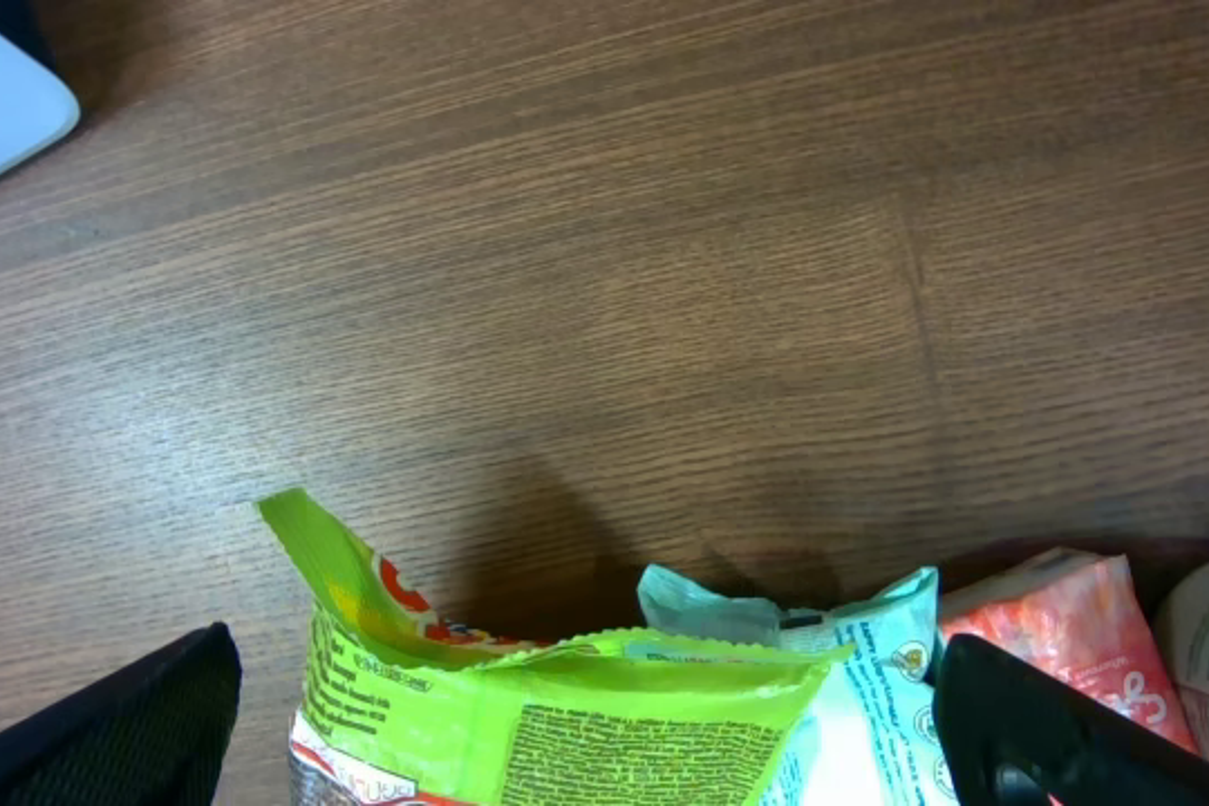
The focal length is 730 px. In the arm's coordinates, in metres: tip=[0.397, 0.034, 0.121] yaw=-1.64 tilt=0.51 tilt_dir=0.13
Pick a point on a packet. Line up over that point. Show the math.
Packet: pixel (455, 715)
Spot straight below the gripper: (634, 544)
Gap right in the picture ≈ -0.036 m
Gap up in the picture ≈ -0.030 m
Picture right, in the arm's axes = (cos(yaw), sin(yaw)) = (cos(-1.64), sin(-1.64)) = (-0.069, -0.998)
Picture up, in the arm's axes = (-sin(yaw), cos(yaw)) = (0.998, -0.069)
Move = gap right * picture right + gap up * picture up = -0.036 * (-0.069, -0.998) + (-0.030) * (0.998, -0.069) = (-0.027, 0.038) m
Goal = tip + move = (0.397, 0.034) + (-0.027, 0.038) = (0.370, 0.072) m
Distance to move = sqrt((-0.027)^2 + 0.038^2) = 0.047 m
Lined up before moving (within 0.02 m)? 0.047 >= 0.02, so no
